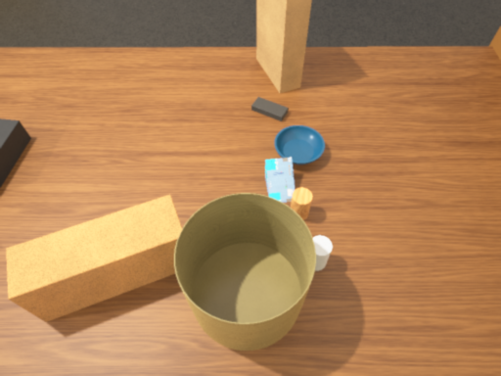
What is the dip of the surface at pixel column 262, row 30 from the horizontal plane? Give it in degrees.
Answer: 90
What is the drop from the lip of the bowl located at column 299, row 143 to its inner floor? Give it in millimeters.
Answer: 21
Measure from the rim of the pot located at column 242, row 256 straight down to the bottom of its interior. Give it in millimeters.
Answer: 141
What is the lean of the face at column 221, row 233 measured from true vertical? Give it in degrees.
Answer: 1
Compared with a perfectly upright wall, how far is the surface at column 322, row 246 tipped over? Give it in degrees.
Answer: 90
